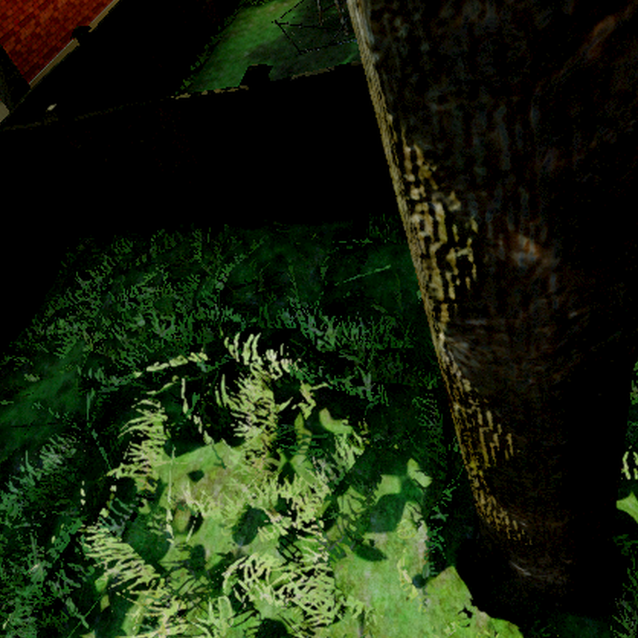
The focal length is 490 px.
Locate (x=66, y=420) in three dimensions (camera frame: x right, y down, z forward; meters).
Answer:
(-3.26, 1.26, 6.43)

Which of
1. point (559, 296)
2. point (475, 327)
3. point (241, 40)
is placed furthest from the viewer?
point (241, 40)

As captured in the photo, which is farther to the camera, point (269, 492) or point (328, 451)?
point (328, 451)

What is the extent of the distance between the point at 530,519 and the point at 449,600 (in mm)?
1797

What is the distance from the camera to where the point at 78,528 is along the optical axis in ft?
18.7

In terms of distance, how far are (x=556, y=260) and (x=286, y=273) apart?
5.61 metres

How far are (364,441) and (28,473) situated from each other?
433 centimetres

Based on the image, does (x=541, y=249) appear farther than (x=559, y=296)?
No

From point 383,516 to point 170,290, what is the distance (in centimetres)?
438

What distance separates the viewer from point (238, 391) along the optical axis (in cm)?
601

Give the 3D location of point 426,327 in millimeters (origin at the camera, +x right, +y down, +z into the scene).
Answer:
(1263, 60, 5865)

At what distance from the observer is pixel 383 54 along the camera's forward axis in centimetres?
117

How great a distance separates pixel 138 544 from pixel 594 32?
5.83 metres

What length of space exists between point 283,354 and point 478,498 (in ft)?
10.7

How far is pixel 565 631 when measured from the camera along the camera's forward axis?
160 inches

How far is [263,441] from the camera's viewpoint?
5642mm

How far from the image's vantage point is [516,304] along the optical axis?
5.36ft

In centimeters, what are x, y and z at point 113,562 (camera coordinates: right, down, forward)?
(-212, 245, 536)

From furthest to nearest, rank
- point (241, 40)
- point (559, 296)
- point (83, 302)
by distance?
point (241, 40) > point (83, 302) > point (559, 296)

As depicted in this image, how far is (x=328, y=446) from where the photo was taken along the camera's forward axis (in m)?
5.41

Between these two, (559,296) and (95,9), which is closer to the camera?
(559,296)

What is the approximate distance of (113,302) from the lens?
7630 millimetres

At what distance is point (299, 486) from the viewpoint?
491 cm
